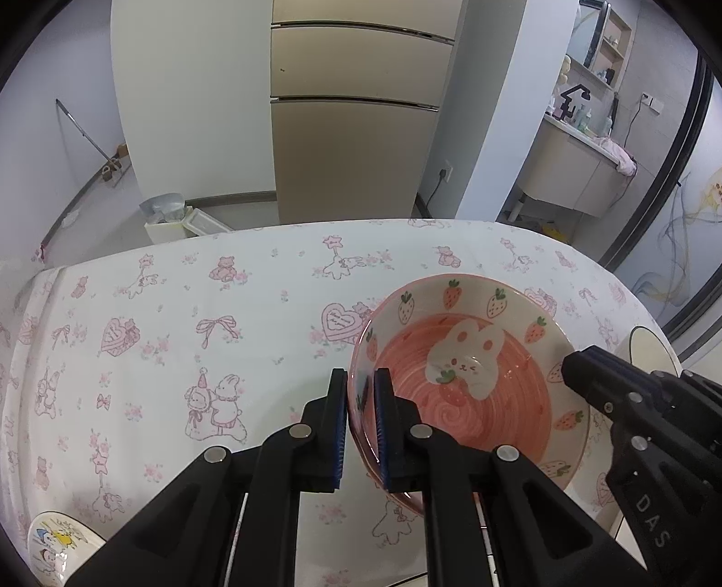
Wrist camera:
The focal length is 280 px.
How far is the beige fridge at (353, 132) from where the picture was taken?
~76.4 centimetres
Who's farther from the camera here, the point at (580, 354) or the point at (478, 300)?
The point at (478, 300)
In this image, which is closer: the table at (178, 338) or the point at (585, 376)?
The point at (585, 376)
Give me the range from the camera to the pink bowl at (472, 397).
~15.0 centimetres
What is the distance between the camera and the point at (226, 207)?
~141.1 centimetres
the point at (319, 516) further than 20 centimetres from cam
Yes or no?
No
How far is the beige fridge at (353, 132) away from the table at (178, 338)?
~80.0 centimetres
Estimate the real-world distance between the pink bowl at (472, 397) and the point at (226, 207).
~160.6 centimetres
